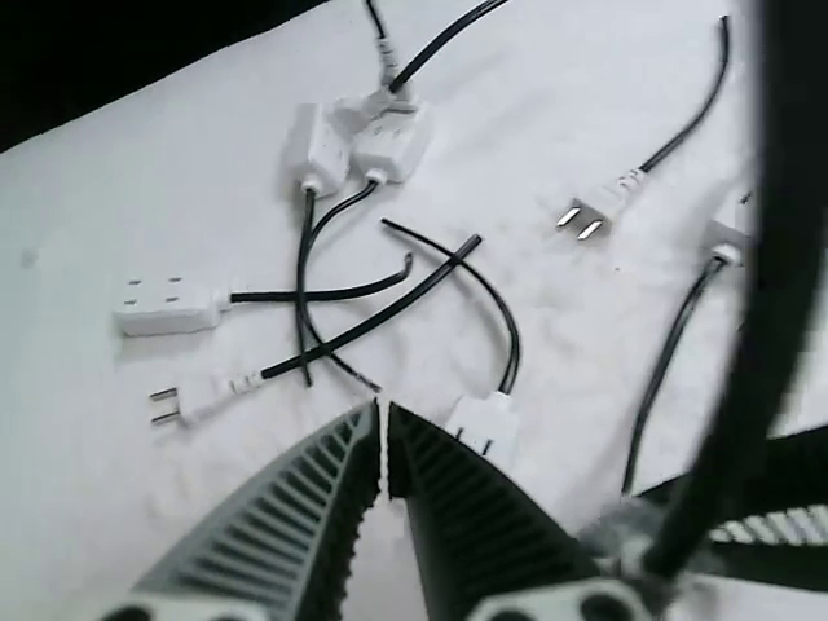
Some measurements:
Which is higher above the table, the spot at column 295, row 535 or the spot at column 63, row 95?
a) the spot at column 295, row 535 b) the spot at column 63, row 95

a)

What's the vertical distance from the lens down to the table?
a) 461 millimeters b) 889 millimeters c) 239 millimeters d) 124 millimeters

c)

